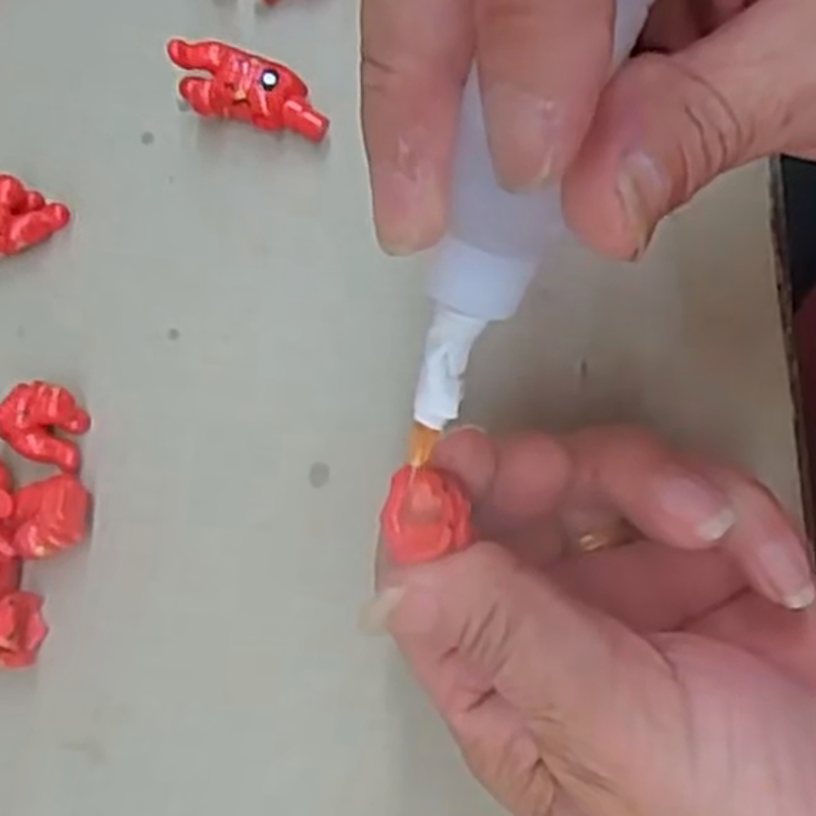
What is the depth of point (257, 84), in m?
0.266
